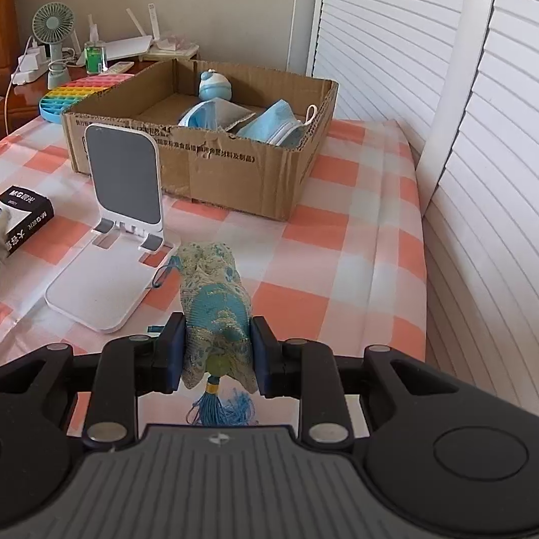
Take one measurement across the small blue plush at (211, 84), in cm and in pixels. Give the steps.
Real size ≈ 4.2 cm
Endpoints: (199, 84), (230, 84)
Size in pixels = 230 - 199 = 31 px
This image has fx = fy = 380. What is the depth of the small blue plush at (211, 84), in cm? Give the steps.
Distance from the camera = focal length · real size / size in pixels = 380 · 4.2 / 31 = 51.5 cm
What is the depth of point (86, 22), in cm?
94.1
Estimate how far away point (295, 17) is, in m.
0.952
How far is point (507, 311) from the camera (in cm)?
26.9
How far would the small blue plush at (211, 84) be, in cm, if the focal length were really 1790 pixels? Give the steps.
Distance from the camera = focal length · real size / size in pixels = 1790 · 4.2 / 31 = 242.5 cm
